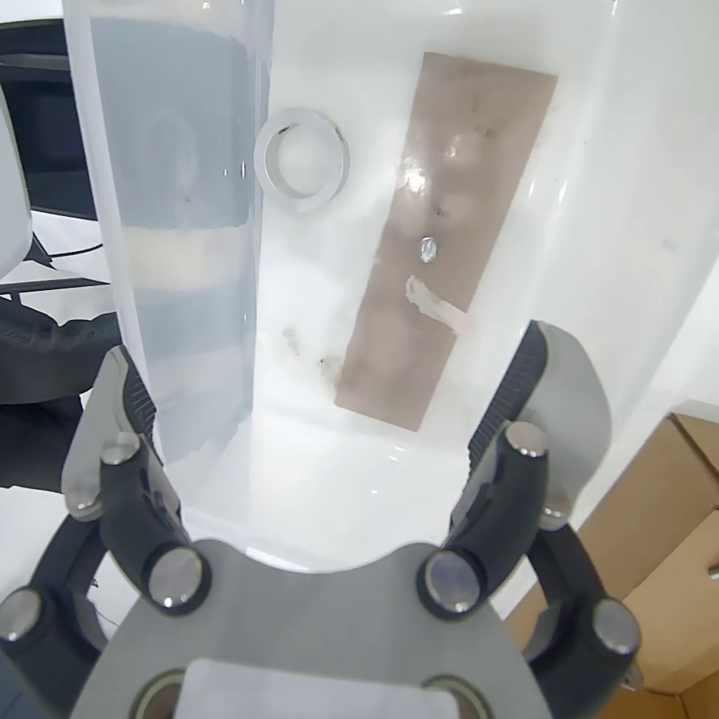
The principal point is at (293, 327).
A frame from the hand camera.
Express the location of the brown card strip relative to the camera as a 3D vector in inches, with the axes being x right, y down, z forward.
(3.0, -3.8, 6.8)
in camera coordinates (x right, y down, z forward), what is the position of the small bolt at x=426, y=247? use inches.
(2.5, -1.7, 8.1)
